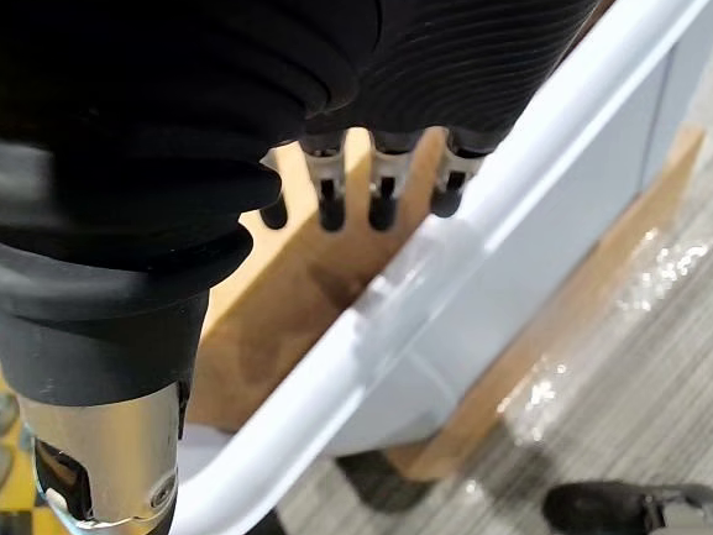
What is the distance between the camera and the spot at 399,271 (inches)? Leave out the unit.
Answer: 6.1
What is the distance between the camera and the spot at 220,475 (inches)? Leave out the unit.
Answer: 5.5
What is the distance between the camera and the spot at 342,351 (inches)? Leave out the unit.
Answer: 5.9
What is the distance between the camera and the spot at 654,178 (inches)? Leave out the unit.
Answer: 16.6
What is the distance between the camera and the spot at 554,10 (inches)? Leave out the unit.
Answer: 2.4
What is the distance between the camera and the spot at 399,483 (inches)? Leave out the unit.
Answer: 22.1
